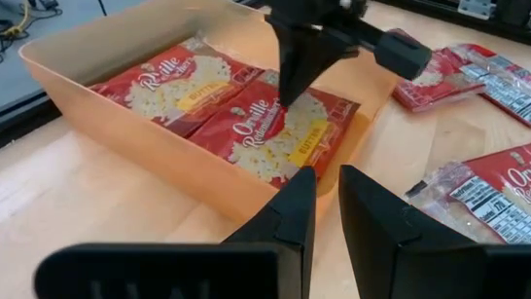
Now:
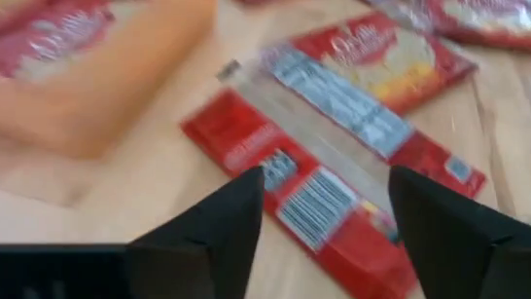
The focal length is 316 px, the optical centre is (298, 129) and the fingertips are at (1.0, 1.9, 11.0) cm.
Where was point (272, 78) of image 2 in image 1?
[463, 207]
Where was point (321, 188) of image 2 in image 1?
out of view
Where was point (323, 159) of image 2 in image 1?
out of view
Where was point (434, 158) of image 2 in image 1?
out of view
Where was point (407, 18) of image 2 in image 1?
out of view
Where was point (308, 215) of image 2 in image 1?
out of view
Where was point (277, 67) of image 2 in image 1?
[465, 196]
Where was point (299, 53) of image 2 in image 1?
[481, 181]
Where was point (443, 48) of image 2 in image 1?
out of view
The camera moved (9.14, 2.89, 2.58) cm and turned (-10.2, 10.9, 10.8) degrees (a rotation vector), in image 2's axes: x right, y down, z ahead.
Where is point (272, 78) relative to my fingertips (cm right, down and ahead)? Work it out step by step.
Match in image 1: (463, 207)
Lens distortion: small
Corrected for the turn = (463, 207) rotated by (10.2, -10.9, -10.8) degrees = (396, 122)
Shift in x = 396 - 272 = 124 px
Pixels from centre = 396 - 298 = 98 px
Depth = (focal length · move right - pixels from centre · move ahead) / shift = (316 · 9.14 - 98 · 2.58) / 124 = (2888.24 - 252.84) / 124 = 2635.4 / 124 = 21.3 cm
Right of the camera = (x - centre x) · depth / focal length = (272 - 298) · 21.3 / 316 = -1.8 cm
Down from the camera = (y - centre y) · depth / focal length = (78 - 129) · 21.3 / 316 = -3.4 cm
Offset = (right, down, depth) - fingertips = (-1.8, -3.4, 21.3) - (1.0, 1.9, 11.0) = (-2.8, -5.3, 10.3) cm
Would closing now pinch that exact spot? no
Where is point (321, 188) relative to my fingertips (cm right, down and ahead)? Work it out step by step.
Match in image 1: out of view, so can't triangulate
Estimated depth ≈ 16.5 cm
Right of the camera = (x - centre x) · depth / focal length = (321 - 298) · 16.5 / 316 = 1.2 cm
Down from the camera = (y - centre y) · depth / focal length = (188 - 129) · 16.5 / 316 = 3.1 cm
Offset = (right, down, depth) - fingertips = (1.2, 3.1, 16.5) - (1.0, 1.9, 11.0) = (0.2, 1.2, 5.5) cm
Would closing now pinch that exact spot? no
